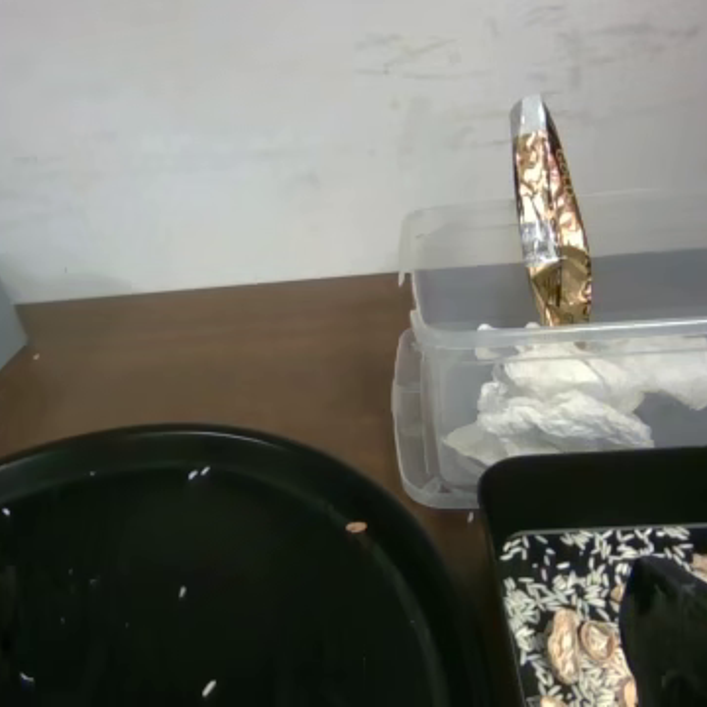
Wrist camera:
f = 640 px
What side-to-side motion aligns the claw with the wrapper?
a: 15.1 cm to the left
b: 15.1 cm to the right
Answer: b
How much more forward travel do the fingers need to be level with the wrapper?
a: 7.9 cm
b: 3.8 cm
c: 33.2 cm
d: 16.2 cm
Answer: c
